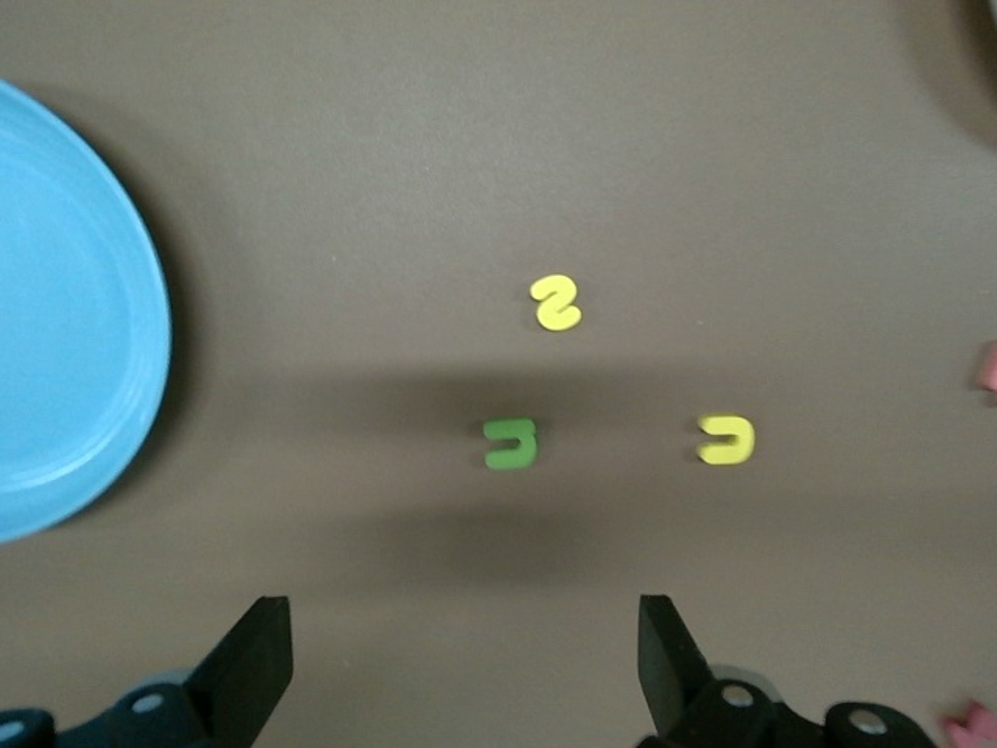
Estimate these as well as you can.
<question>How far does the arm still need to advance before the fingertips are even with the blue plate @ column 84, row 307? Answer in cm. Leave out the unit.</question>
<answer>10.2</answer>
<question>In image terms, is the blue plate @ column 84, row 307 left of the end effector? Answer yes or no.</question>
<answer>Yes</answer>
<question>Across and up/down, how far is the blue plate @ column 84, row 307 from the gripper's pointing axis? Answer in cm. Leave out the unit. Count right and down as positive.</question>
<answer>(-17.1, -8.5)</answer>
